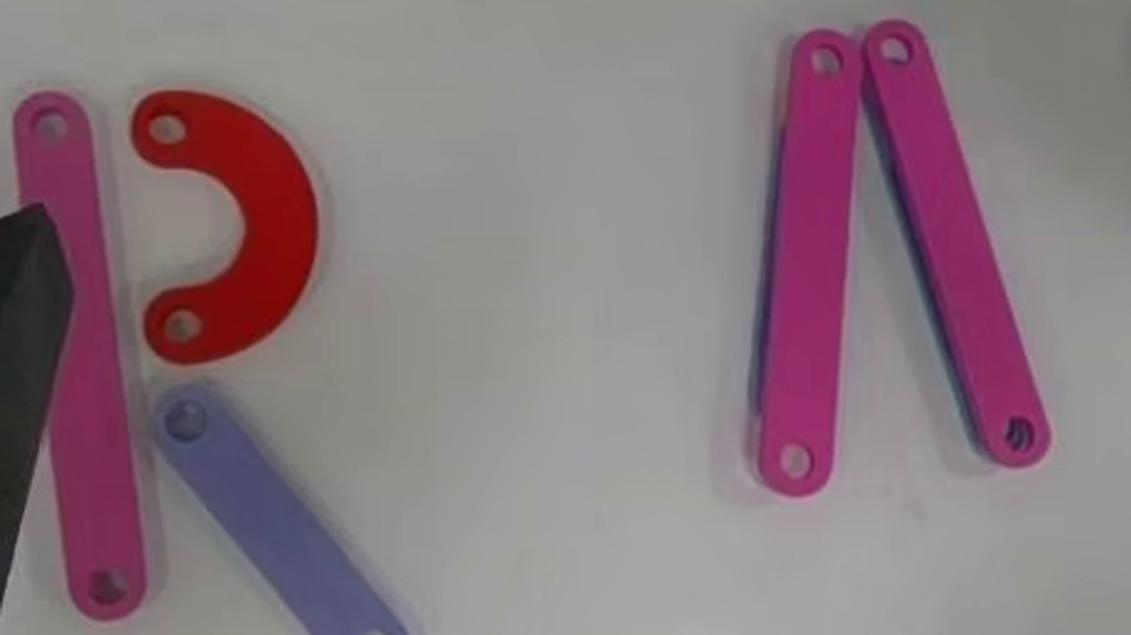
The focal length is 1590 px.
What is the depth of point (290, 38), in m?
0.414
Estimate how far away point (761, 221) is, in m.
0.437
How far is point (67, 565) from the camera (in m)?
0.365
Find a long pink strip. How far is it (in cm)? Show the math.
Location: (818, 121)
Edges: (789, 493), (825, 31)
Span in pixels = sqrt((825 - 789)^2 + (493 - 31)^2) = 463 px
Real span: about 13.2 cm
Distance = focal length * real span / span in pixels = 1590 * 13.2 / 463 = 45.3 cm
